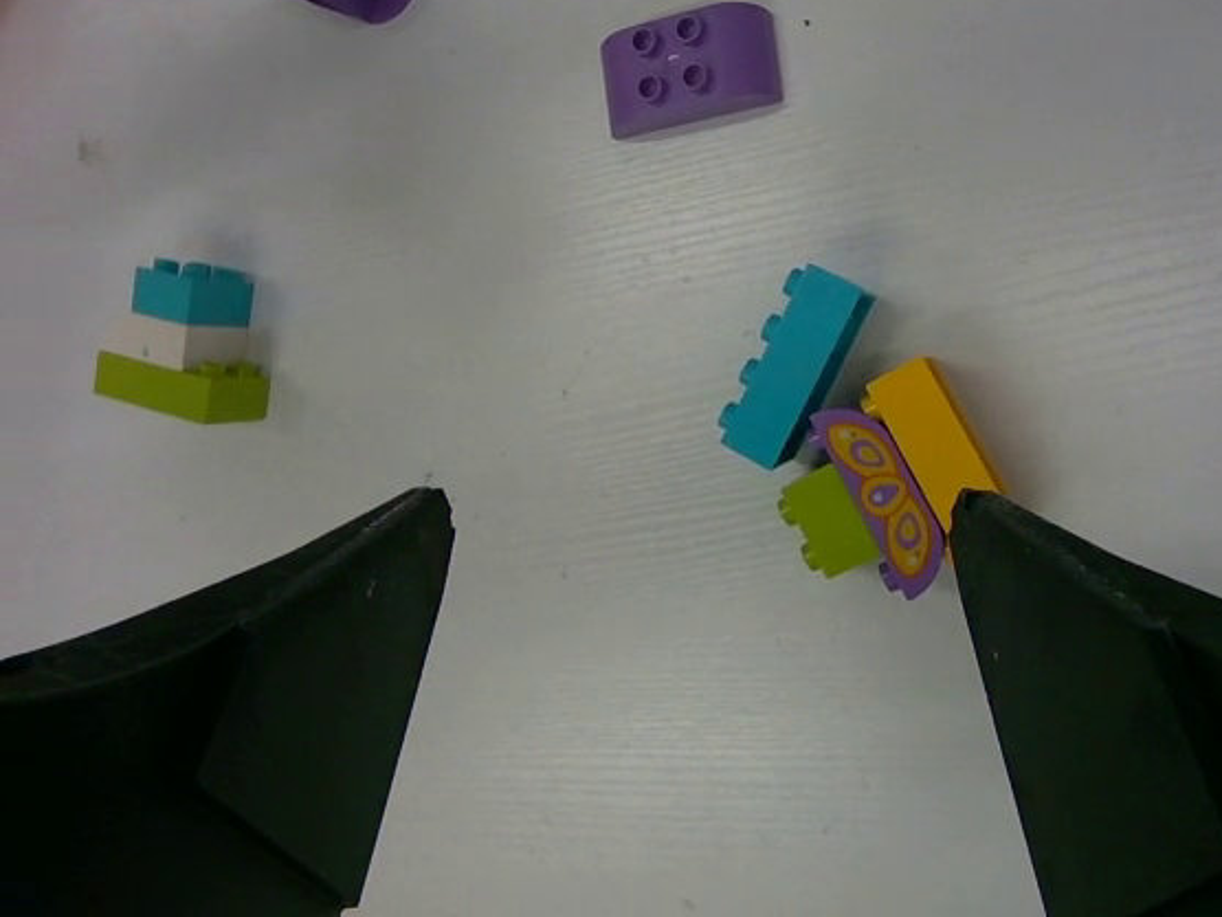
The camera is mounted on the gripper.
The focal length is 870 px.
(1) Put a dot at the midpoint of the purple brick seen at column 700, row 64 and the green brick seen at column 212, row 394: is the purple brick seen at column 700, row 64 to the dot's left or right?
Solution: right
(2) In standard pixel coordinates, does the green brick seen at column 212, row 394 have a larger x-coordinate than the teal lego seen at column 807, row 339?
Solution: no
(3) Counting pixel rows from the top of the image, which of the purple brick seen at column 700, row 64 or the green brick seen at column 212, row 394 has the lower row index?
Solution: the purple brick
